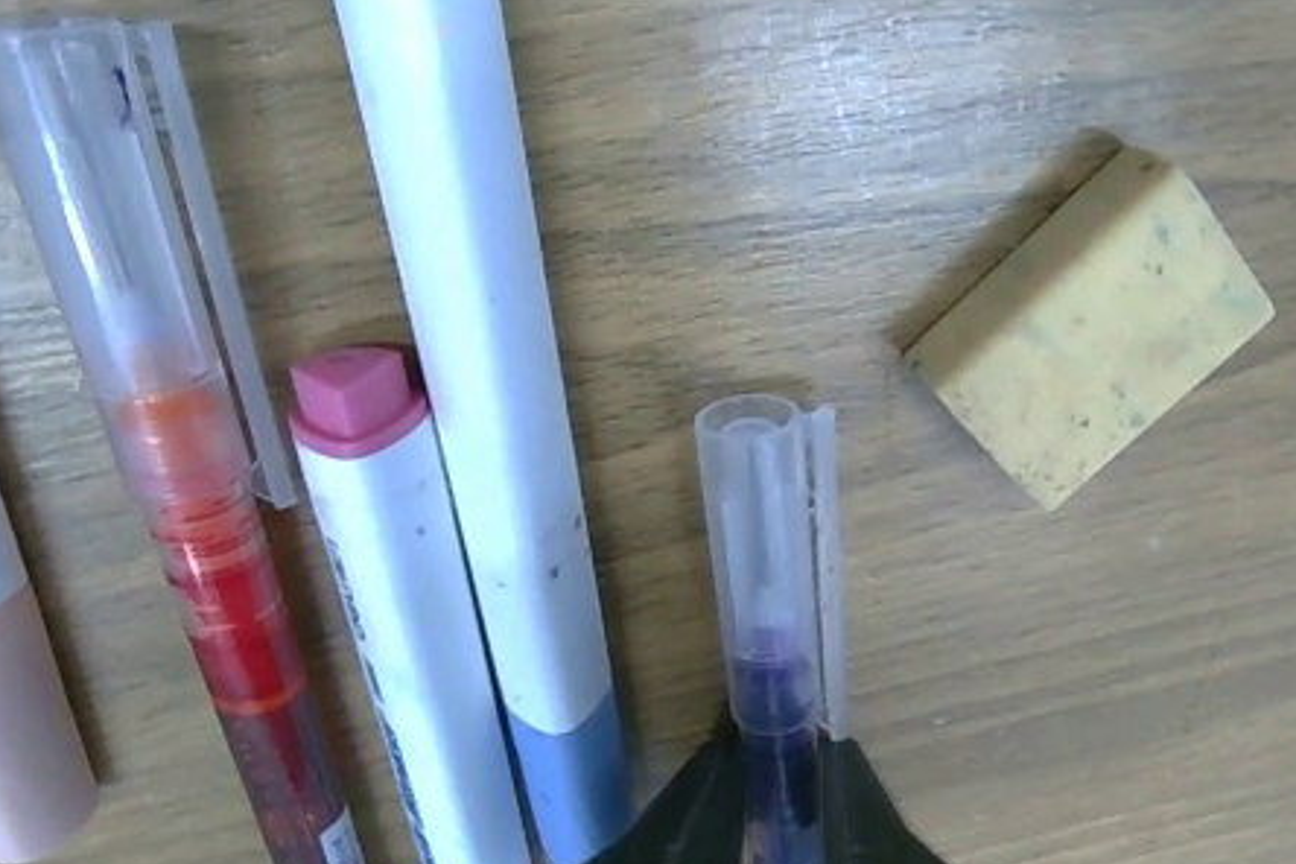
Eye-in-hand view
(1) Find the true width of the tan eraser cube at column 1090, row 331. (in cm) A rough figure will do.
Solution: 3 centimeters
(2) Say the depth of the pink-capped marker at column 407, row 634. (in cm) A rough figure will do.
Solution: 12 centimeters
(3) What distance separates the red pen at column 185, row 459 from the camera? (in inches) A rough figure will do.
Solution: 4 inches
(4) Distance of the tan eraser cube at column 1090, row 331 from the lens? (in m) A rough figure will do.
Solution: 0.11 meters
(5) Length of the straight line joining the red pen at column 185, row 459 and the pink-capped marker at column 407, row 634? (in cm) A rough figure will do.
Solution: 3 centimeters
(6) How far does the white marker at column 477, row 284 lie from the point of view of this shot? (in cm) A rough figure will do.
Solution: 10 centimeters
